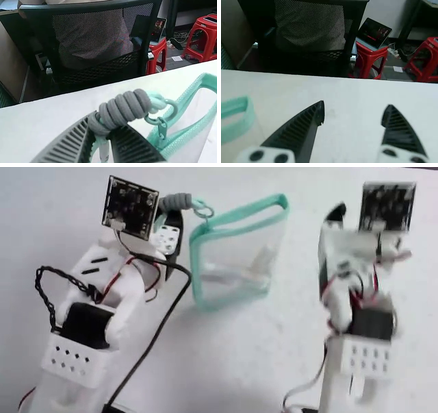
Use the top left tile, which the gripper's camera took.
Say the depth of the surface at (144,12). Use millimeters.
Roughly 704 mm
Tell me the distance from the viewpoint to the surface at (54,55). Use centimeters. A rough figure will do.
Roughly 73 cm
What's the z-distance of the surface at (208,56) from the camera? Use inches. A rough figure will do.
Roughly 74 in
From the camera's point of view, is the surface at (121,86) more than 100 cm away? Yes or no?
No
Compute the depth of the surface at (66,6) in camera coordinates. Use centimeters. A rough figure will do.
Roughly 58 cm
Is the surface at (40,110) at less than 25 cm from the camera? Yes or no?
No
